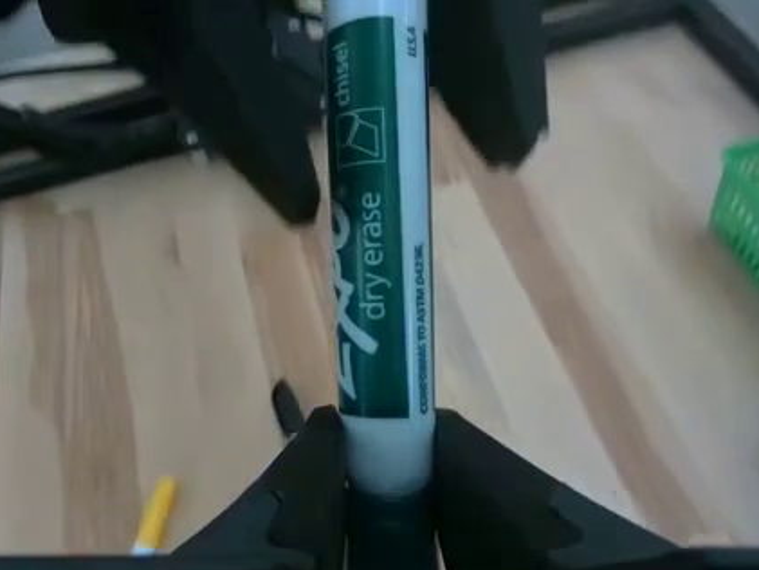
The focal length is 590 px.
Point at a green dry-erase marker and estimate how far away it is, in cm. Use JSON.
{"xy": [379, 253], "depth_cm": 9.1}
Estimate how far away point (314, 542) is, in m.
0.061
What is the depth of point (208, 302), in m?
0.401
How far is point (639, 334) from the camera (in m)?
0.356
